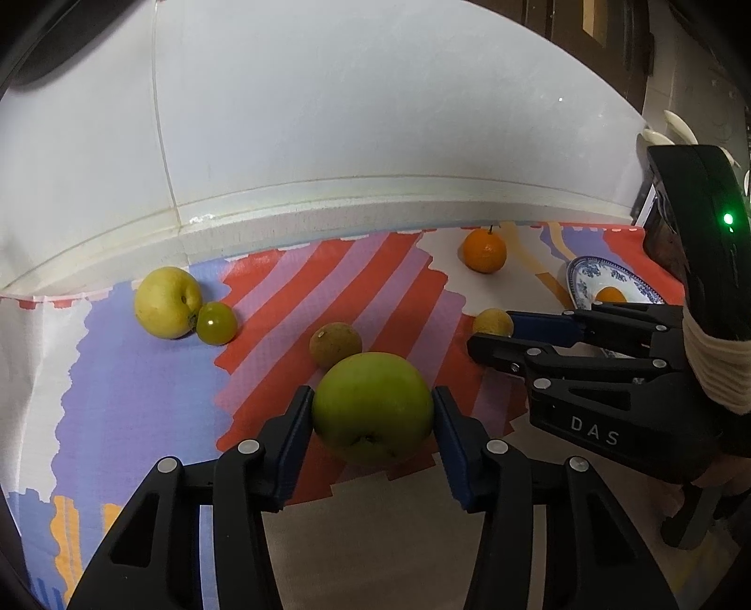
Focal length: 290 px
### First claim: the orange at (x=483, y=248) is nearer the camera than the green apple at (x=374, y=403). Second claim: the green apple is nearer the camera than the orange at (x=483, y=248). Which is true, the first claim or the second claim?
The second claim.

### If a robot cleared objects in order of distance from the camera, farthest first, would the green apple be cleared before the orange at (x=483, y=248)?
No.

